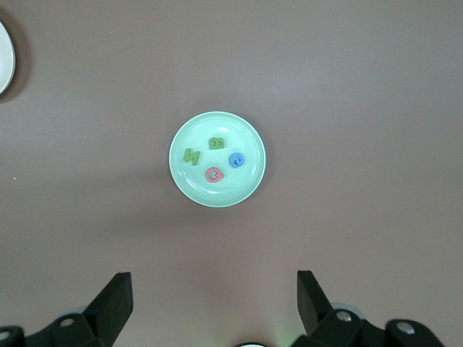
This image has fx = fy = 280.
What distance lies between the pale green plate at (218, 124) and the tips of the gripper? -> 44.9 centimeters
